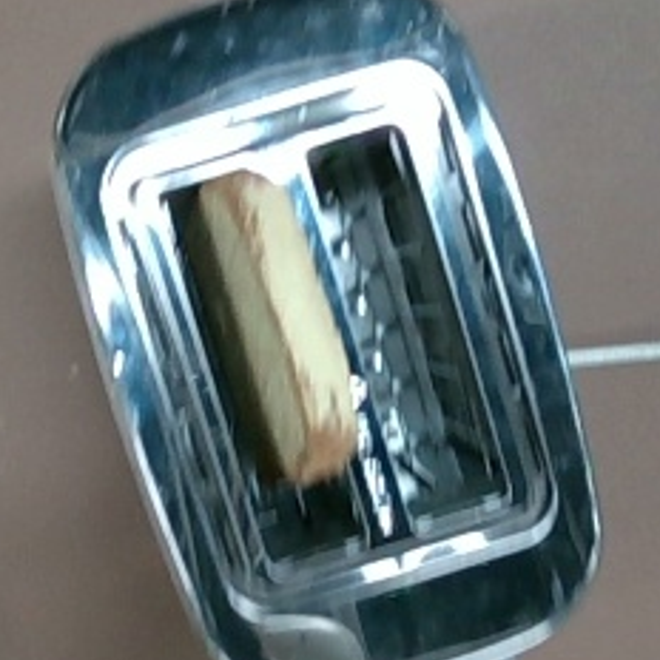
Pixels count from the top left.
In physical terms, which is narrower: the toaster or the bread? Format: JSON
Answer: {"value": "bread"}
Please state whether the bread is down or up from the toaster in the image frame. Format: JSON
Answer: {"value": "up"}
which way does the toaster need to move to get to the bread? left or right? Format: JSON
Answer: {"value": "left"}
